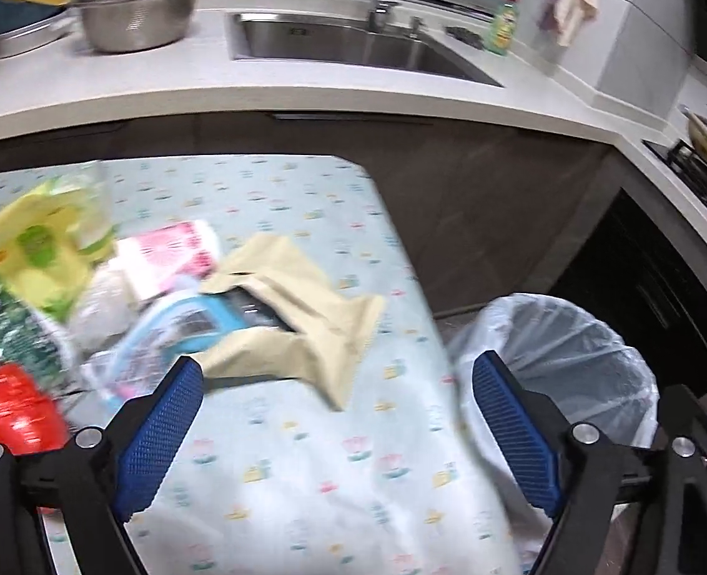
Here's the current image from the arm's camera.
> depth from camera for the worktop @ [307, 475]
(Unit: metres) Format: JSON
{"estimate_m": 0.246}
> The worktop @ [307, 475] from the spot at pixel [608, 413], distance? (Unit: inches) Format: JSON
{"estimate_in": 14.4}
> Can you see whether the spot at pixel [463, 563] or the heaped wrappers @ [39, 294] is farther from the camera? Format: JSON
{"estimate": "heaped wrappers @ [39, 294]"}
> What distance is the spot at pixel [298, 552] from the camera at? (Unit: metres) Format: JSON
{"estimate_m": 0.210}
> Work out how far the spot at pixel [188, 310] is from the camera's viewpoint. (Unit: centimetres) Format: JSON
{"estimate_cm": 24.4}
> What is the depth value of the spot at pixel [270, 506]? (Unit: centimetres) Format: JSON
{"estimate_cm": 22.7}
